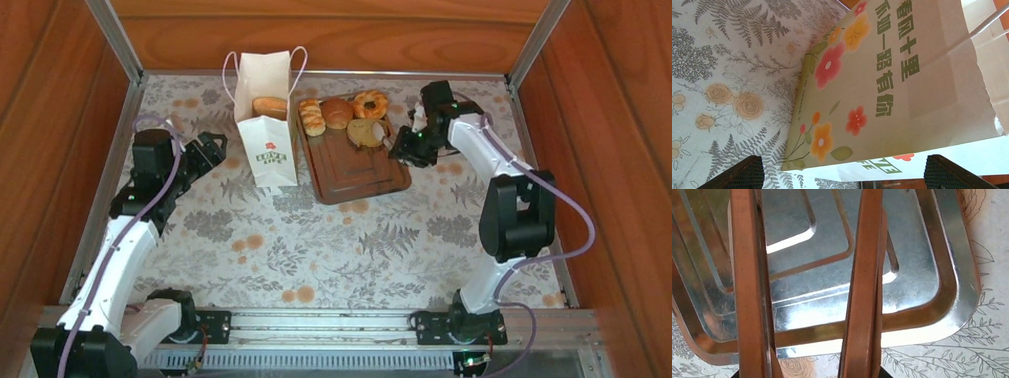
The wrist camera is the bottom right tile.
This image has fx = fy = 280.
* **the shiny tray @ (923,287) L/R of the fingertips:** right
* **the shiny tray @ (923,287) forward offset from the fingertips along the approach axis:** 8.2 centimetres
